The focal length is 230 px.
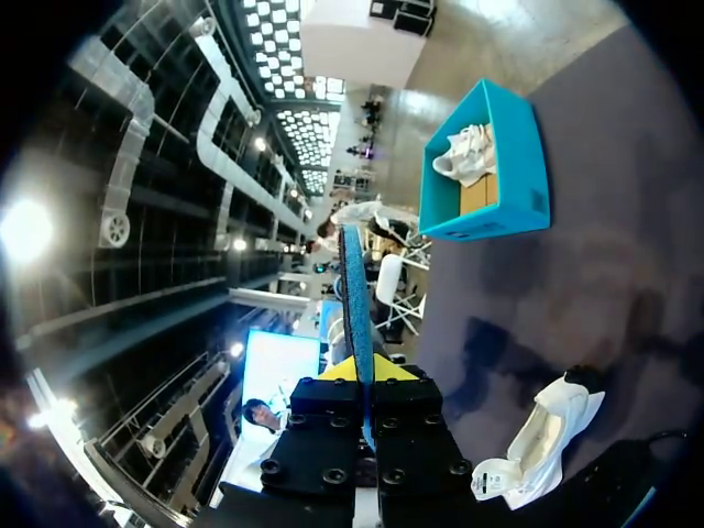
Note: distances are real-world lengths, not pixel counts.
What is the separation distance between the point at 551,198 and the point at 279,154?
8.456 metres

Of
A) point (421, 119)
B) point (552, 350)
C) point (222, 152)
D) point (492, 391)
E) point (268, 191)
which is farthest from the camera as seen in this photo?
point (268, 191)

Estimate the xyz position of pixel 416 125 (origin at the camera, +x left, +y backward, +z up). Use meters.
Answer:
(-0.910, -3.659, 2.699)

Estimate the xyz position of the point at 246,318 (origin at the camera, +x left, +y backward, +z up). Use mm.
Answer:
(3806, -6509, -1515)

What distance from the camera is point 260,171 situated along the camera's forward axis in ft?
22.002

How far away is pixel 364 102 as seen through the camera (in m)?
5.846

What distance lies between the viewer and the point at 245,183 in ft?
19.478

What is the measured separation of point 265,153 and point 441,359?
8.128 metres

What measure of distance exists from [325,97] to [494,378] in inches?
310.71

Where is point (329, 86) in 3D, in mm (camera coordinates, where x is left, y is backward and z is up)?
(1132, -5214, 5464)

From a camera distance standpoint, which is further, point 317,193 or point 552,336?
point 317,193

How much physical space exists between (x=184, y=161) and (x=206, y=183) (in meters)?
1.039

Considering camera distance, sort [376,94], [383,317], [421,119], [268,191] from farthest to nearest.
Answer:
[268,191], [376,94], [421,119], [383,317]

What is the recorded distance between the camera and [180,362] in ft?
13.029

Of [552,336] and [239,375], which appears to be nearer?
[552,336]

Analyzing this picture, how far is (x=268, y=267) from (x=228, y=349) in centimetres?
306.2

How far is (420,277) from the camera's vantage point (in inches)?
120.80

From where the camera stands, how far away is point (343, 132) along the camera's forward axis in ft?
21.201

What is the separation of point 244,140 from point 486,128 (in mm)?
7398

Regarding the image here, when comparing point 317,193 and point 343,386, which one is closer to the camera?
point 343,386

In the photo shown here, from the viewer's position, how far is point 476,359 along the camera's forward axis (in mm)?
516

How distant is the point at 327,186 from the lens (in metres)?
6.983

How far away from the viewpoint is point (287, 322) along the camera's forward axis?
6592 millimetres
